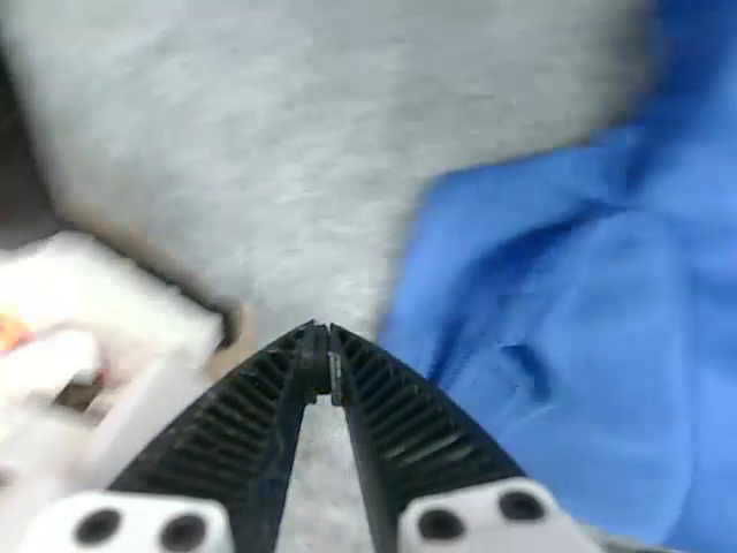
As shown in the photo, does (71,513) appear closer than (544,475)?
Yes

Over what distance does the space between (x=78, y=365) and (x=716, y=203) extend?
18.3 cm

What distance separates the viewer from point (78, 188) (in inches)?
5.91

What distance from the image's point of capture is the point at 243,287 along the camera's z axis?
6.34 inches

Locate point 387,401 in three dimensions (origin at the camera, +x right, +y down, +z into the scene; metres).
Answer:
(0.005, 0.026, 0.104)

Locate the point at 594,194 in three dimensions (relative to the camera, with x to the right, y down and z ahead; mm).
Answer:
(56, -18, 127)

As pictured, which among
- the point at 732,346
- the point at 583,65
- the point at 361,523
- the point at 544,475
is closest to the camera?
the point at 583,65

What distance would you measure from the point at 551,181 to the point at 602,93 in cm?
2.2

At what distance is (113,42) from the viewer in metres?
0.125

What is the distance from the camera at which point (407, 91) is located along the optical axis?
0.121m

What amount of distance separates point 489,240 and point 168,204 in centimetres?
9.0

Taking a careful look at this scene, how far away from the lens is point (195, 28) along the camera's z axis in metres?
0.120

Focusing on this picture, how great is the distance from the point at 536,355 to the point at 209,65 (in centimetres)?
11.9

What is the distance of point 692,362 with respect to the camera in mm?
148

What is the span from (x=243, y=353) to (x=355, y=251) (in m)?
0.058

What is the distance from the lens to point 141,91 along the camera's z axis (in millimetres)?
131

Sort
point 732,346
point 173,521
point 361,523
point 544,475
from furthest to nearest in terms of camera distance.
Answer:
1. point 361,523
2. point 544,475
3. point 732,346
4. point 173,521

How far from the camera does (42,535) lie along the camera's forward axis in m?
0.070

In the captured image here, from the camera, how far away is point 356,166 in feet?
0.437

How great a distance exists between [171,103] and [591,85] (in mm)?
99

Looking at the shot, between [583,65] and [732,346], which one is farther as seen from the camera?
[732,346]

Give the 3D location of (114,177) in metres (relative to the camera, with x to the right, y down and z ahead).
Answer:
(-0.069, -0.026, 0.146)

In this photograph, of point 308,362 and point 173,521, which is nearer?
point 173,521
